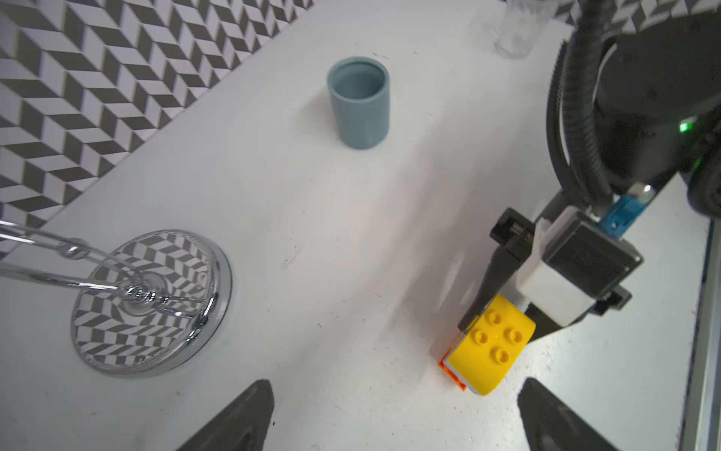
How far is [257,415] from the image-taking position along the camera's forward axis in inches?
3.14

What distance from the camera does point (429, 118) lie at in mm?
368

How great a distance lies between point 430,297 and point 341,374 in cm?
11.6

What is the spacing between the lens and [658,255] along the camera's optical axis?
29.0 cm

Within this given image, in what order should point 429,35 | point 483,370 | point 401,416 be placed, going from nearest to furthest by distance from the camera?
point 483,370 → point 401,416 → point 429,35

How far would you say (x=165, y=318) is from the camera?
9.99 inches

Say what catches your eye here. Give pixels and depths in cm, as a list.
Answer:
- yellow four-stud brick (492, 343): 18.0 cm
- grey cup (359, 102): 28.1 cm

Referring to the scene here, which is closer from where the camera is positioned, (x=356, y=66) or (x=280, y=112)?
(x=356, y=66)

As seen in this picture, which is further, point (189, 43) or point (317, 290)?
point (189, 43)

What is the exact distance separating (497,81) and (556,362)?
0.373 m

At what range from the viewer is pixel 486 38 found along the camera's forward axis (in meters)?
0.434

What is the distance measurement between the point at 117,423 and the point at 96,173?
30.5 cm

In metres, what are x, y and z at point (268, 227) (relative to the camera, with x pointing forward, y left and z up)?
(0.309, 0.135, 0.013)

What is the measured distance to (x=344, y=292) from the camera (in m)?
0.277

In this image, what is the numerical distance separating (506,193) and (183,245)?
386 mm

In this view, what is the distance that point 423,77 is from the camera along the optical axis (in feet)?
1.313

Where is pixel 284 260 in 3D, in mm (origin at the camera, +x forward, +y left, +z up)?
(292, 109, -23)

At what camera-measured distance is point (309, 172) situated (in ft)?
1.110
